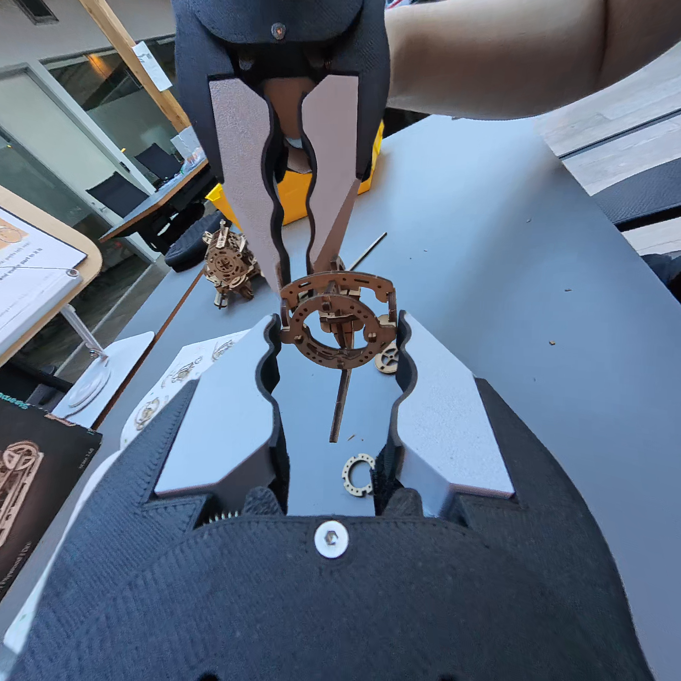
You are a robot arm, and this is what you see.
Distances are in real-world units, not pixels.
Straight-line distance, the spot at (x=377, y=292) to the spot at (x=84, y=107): 635.6 centimetres.
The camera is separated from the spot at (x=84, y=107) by 409.8 centimetres.
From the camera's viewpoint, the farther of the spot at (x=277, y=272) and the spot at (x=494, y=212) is the spot at (x=494, y=212).
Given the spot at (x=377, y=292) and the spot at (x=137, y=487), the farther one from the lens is the spot at (x=377, y=292).
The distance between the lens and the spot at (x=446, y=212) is 32.7 centimetres.
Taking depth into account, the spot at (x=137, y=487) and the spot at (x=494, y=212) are 34.1 centimetres apart.
